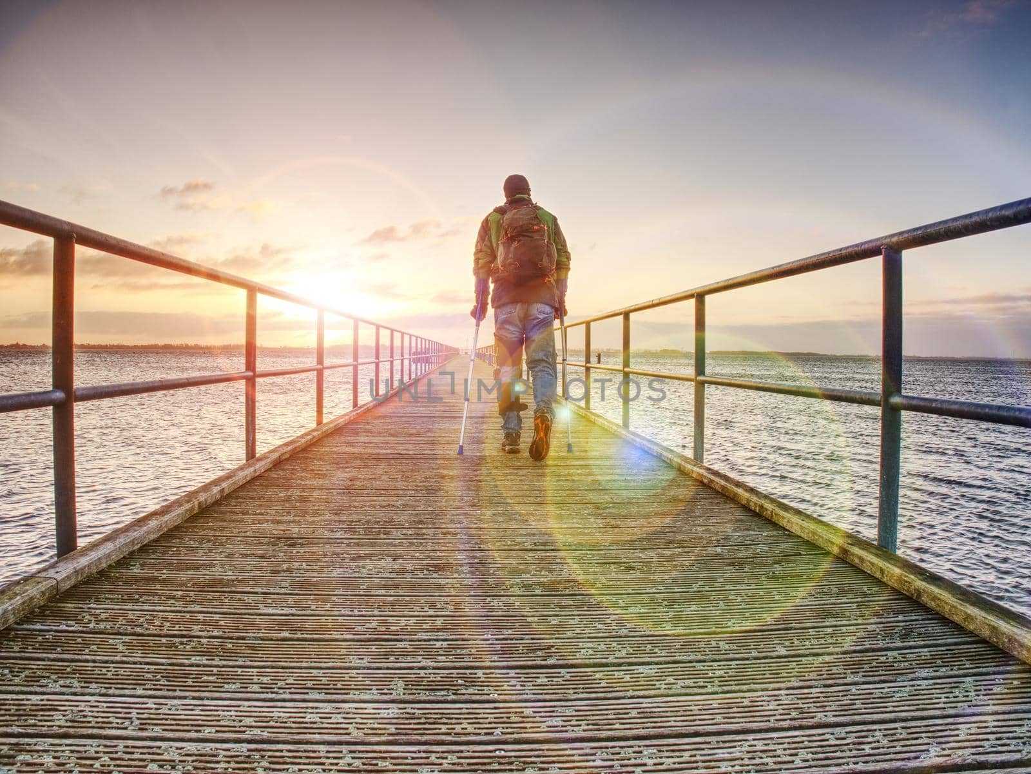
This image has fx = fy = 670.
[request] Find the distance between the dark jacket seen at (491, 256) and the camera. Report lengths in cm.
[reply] Roughly 425.2 centimeters
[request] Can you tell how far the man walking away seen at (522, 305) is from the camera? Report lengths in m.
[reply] Roughly 4.203 meters
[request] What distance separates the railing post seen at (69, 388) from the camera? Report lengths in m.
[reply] Roughly 2.347 meters
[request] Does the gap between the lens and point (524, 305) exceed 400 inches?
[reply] Nope
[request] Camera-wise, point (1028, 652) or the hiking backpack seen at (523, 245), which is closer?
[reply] Point (1028, 652)
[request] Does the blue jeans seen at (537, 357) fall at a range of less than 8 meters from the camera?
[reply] Yep
